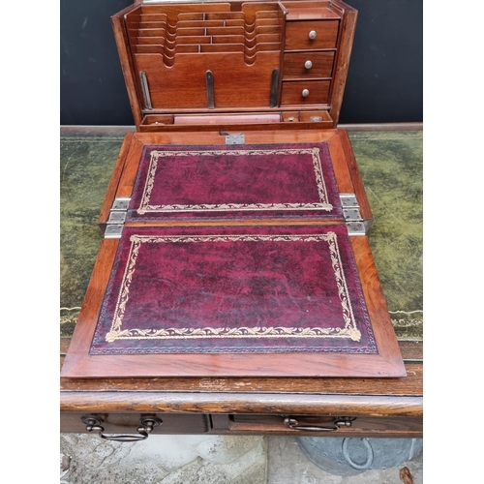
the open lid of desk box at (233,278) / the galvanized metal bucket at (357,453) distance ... 56.5 cm.
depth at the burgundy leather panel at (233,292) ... 81.1 cm.
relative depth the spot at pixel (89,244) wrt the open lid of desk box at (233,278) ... 12.6 cm.
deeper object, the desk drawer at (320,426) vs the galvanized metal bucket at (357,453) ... The galvanized metal bucket.
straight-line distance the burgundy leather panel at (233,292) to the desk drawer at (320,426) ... 20.3 cm.
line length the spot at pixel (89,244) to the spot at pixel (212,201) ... 19.3 cm.
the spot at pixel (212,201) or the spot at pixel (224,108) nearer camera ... The spot at pixel (212,201).
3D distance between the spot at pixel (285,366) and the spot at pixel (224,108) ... 50.6 cm.
